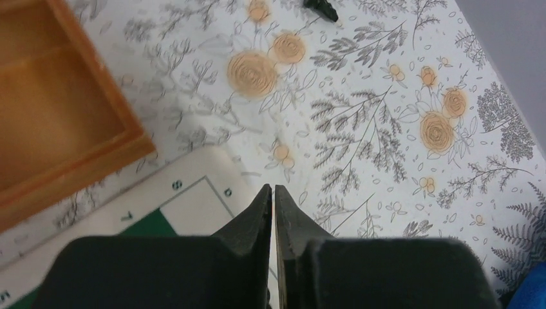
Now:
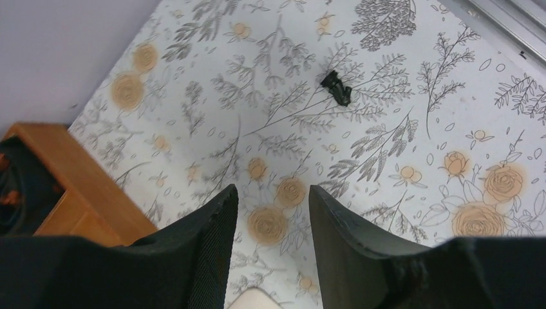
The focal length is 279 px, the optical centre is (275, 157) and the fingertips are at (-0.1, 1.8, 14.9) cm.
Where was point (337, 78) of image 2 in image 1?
out of view
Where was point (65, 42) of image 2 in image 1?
out of view
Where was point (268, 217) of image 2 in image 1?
[257, 65]
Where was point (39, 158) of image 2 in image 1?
out of view
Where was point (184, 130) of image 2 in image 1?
out of view
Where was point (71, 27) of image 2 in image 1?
out of view
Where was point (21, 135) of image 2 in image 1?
out of view
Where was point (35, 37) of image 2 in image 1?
out of view
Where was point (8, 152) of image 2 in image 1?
out of view
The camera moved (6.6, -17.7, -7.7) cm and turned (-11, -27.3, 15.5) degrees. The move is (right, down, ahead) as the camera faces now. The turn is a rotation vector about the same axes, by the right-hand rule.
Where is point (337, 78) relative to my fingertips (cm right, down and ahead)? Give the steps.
In image 1: out of view, so can't triangulate
Depth: about 24.5 cm
Right of the camera = (x - centre x) * depth / focal length = (337 - 275) * 24.5 / 279 = 5.4 cm
Down from the camera = (y - centre y) * depth / focal length = (78 - 157) * 24.5 / 279 = -6.9 cm
From the fingertips = (right, down, depth) - fingertips = (5.4, -6.9, 24.5) - (-0.1, 1.8, 14.9) = (5.5, -8.7, 9.6) cm
Would closing now pinch that exact spot? no
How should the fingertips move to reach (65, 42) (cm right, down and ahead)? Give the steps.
In image 1: out of view, so can't triangulate
Depth: about 24.8 cm
Right of the camera: about -18.9 cm
Down from the camera: about -10.4 cm
From the fingertips = (right, down, depth) - fingertips = (-18.9, -10.4, 24.8) - (-0.1, 1.8, 14.9) = (-18.8, -12.2, 9.9) cm
Would closing now pinch that exact spot? no
